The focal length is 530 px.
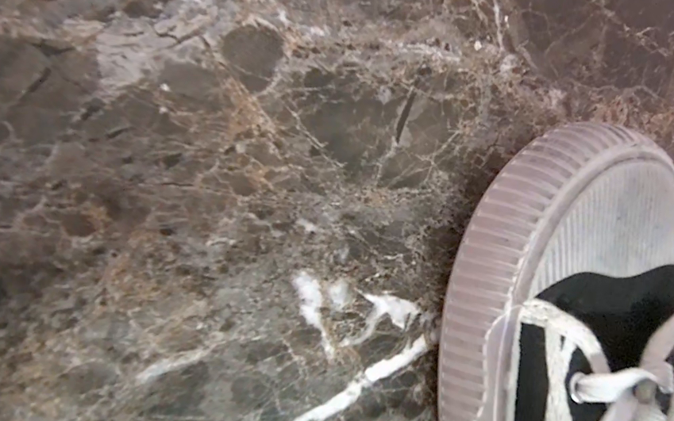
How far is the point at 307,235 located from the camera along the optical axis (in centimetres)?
16.5

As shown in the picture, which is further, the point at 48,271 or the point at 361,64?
the point at 361,64

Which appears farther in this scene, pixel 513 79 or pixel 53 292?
pixel 513 79

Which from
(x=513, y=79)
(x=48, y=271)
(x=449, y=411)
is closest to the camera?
(x=48, y=271)

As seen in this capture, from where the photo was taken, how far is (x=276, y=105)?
0.16m

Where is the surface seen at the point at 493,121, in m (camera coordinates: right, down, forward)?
(0.057, -0.030, 0.188)

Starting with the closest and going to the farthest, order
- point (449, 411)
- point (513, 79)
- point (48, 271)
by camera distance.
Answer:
point (48, 271) < point (449, 411) < point (513, 79)

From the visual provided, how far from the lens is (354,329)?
0.560 feet

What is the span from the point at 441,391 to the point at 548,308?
1.74 inches

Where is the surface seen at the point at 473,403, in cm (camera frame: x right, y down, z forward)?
(4.2, 5.6, 15.7)

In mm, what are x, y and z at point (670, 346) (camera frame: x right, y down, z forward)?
(113, 43, 161)

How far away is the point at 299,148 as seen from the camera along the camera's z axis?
6.46 inches

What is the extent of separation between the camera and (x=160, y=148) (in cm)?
15.1

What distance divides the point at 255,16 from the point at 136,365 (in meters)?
0.09

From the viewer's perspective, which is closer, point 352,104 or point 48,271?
point 48,271

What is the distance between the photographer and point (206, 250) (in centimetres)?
15.5

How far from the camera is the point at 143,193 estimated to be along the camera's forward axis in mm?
150

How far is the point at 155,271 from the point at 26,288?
2.8cm

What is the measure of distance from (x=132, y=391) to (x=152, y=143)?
61 millimetres

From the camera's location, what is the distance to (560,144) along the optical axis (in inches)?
6.43

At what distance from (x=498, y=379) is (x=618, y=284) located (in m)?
0.05

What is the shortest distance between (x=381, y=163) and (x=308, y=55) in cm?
3.7

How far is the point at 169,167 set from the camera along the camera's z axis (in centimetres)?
15.2
